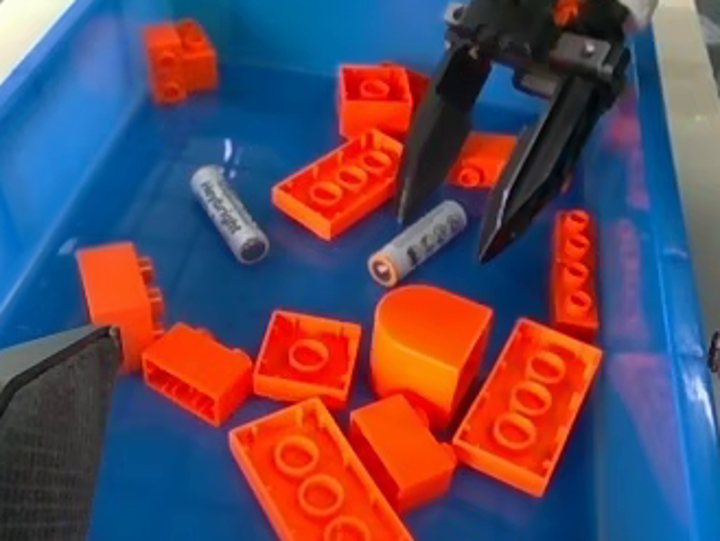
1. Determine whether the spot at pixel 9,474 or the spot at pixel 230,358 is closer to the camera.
The spot at pixel 9,474 sits closer.
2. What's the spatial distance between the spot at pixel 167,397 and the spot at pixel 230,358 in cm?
2.4 cm
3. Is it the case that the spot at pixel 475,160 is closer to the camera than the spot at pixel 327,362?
no
